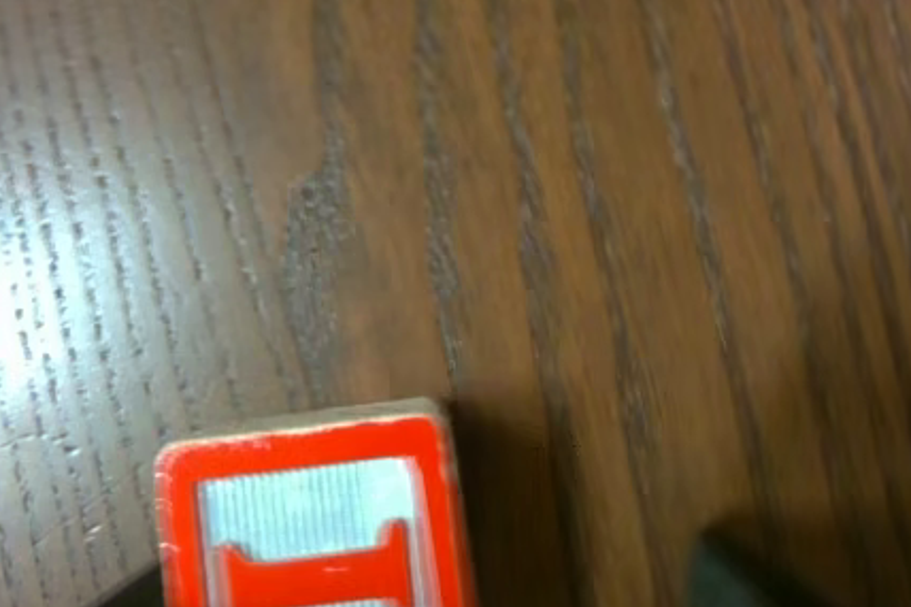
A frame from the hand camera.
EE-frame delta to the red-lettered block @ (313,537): left by 1.3 centimetres, up by 2.4 centimetres and back by 1.9 centimetres
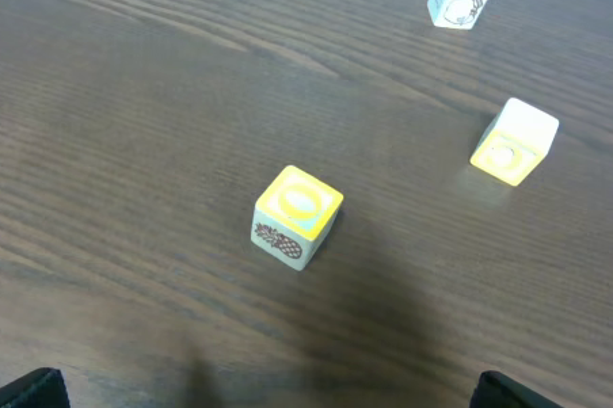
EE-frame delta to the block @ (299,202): right by 1.5 centimetres, up by 0.2 centimetres and forward by 10.8 centimetres
